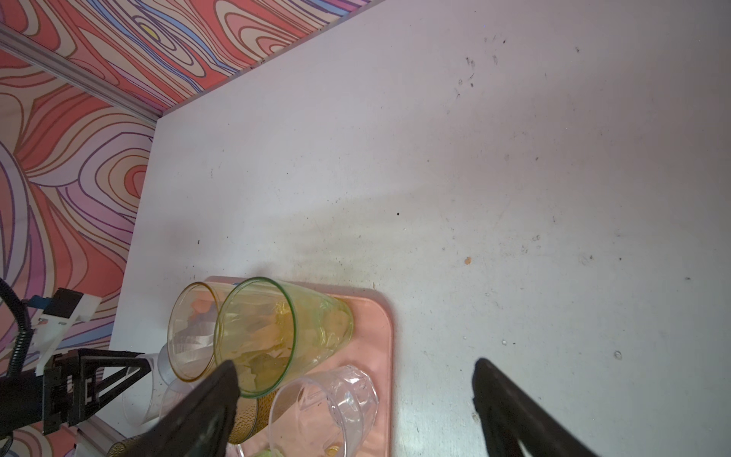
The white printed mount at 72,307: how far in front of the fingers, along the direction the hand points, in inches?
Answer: 7.4 in
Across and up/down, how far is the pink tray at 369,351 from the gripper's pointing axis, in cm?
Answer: right: 2.4 cm, down: 16.4 cm
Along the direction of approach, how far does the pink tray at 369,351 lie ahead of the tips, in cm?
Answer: 14.2 cm
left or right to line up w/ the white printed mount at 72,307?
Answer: left
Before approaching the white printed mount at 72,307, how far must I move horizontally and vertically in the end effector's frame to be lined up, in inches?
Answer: left: 13.7 in, down: 5.6 in
